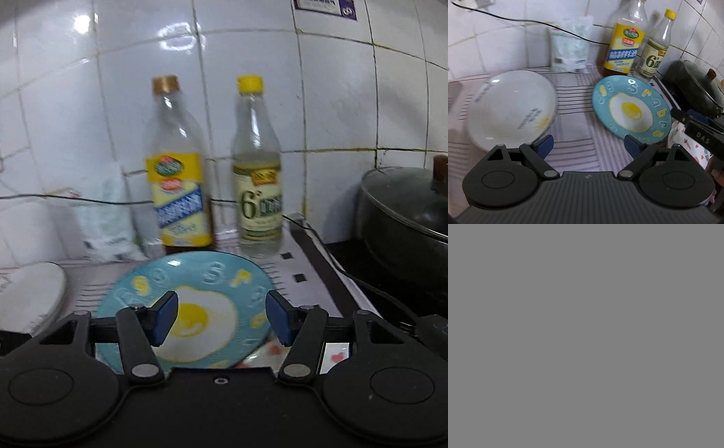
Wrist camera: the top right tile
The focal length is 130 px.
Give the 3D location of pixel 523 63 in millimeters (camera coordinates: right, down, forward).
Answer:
(-182, -125, 322)

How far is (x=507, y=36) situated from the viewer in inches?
9.59

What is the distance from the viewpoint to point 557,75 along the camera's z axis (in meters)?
0.334

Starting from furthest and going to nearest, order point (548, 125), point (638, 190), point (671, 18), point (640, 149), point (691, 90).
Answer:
point (691, 90) > point (671, 18) > point (548, 125) > point (640, 149) > point (638, 190)

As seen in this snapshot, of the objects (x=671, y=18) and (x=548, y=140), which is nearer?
(x=548, y=140)

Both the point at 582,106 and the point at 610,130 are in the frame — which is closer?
the point at 610,130

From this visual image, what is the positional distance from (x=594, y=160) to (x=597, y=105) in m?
0.114

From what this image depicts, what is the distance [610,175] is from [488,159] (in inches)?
3.14

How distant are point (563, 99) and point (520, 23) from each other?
22.0 centimetres

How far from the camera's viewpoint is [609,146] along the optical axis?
24.0 cm

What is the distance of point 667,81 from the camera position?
0.479 metres

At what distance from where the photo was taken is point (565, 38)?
0.868ft

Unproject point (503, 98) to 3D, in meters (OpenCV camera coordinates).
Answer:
(-0.173, -0.018, 0.224)

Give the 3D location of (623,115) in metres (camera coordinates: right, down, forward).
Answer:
(0.087, 0.020, 0.297)

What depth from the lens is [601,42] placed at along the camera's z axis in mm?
338

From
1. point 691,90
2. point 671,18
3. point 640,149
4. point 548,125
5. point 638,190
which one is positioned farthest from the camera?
point 691,90

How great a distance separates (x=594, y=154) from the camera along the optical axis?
224 mm

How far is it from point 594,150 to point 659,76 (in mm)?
485

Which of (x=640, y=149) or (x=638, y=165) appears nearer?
(x=638, y=165)

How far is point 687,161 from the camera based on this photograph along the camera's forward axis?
0.058 meters

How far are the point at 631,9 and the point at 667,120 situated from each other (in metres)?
0.280

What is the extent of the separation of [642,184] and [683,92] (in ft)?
1.426

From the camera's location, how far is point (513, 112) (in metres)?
0.214
